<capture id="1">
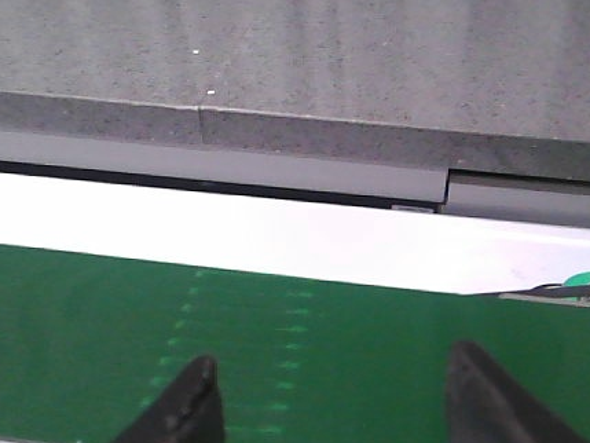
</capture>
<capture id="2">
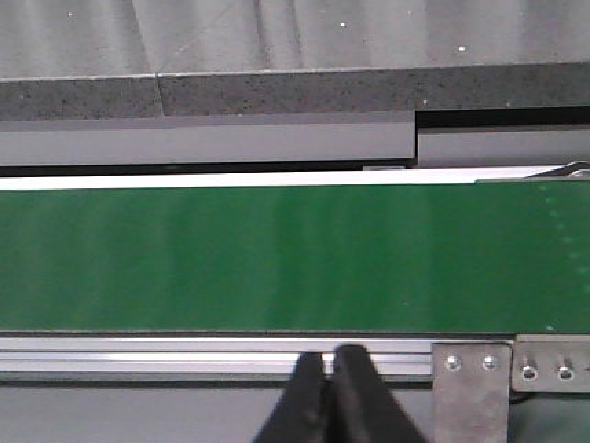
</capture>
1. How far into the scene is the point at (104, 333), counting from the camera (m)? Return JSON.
{"answer_m": 0.318}
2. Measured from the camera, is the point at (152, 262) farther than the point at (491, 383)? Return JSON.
{"answer": true}
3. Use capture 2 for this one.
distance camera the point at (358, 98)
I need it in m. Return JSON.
{"answer_m": 0.577}
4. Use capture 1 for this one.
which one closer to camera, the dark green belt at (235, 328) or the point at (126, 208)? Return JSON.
{"answer": "dark green belt at (235, 328)"}
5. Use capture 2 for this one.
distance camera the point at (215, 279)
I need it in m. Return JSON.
{"answer_m": 0.346}
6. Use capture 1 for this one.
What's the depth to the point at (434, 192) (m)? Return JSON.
{"answer_m": 0.617}
